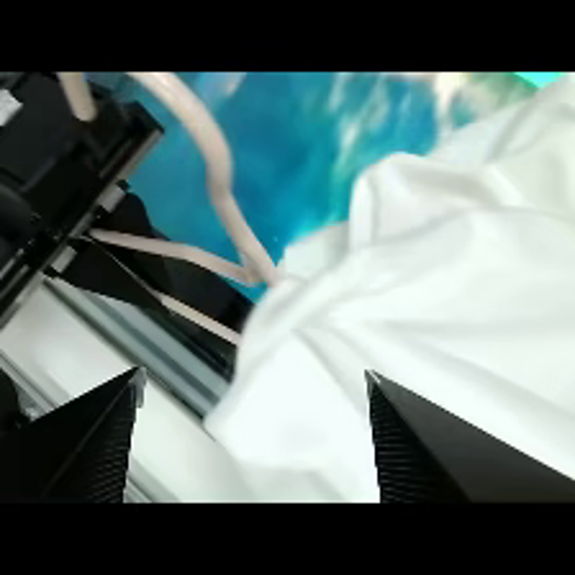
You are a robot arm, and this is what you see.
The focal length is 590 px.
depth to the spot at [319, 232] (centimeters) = 47.1
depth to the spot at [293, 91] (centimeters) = 49.9
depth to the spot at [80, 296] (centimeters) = 55.1
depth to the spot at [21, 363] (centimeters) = 56.8
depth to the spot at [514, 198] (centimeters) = 40.7
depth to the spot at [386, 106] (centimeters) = 46.9
